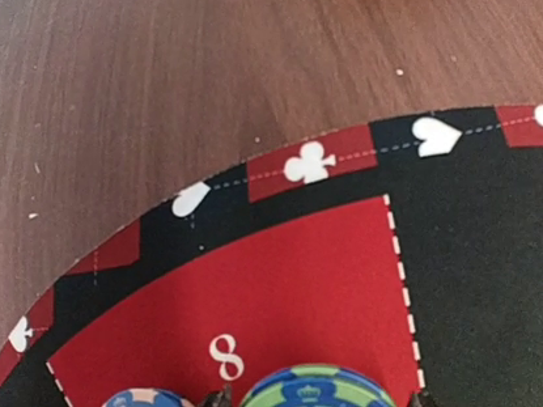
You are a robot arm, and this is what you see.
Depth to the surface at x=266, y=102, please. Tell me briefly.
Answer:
Looking through the camera, the surface at x=266, y=102 is about 15.6cm away.
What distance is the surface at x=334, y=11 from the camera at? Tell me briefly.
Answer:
In camera coordinates, the surface at x=334, y=11 has a depth of 16.3cm.
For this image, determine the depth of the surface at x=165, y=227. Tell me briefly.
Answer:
From where the picture was taken, the surface at x=165, y=227 is about 14.7cm away.
